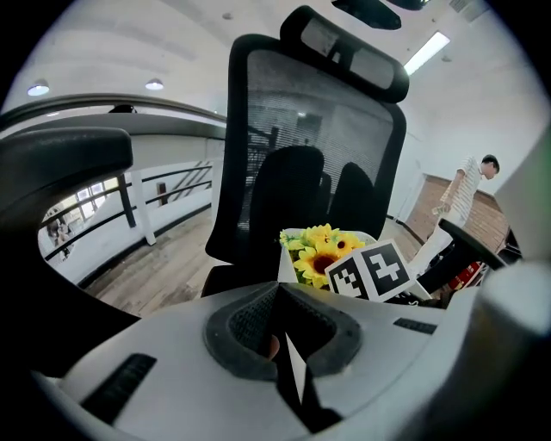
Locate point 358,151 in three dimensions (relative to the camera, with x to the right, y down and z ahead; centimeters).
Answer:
(18.9, -15.7, 25.2)

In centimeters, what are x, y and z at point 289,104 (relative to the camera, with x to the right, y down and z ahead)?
(2.5, -22.7, 20.8)

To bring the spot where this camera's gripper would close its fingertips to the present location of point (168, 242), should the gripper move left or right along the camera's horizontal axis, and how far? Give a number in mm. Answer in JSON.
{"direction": "left", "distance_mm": 883}

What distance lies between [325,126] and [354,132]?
77 mm

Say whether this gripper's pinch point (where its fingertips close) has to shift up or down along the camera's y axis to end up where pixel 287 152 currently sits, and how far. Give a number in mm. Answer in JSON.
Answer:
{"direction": "up", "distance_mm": 184}

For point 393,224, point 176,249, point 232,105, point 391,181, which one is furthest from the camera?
point 393,224

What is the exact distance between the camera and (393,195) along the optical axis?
257.8 cm

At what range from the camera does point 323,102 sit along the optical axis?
0.212m

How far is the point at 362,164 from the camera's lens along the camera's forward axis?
0.263 metres

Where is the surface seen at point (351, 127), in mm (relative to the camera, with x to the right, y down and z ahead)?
(170, -207, 236)

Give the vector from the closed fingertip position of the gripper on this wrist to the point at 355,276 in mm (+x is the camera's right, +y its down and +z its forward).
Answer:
(77, 9, 13)

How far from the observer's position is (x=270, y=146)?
0.230 metres

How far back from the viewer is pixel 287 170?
0.817 ft

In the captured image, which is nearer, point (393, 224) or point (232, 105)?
point (232, 105)

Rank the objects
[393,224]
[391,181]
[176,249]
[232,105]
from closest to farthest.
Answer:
[232,105] < [391,181] < [176,249] < [393,224]

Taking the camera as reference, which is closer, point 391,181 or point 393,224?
point 391,181

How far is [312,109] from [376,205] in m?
0.282

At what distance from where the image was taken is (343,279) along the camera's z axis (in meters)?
0.137

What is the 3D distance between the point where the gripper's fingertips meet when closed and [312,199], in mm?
203

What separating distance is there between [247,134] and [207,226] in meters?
1.131

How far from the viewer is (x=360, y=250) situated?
0.129 m

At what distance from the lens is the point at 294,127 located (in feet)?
0.735

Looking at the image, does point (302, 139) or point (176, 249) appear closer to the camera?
point (302, 139)

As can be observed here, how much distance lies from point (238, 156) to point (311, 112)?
6.83 inches

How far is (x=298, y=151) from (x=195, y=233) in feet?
3.663

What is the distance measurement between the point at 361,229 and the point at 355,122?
0.879 feet

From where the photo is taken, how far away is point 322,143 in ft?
0.787
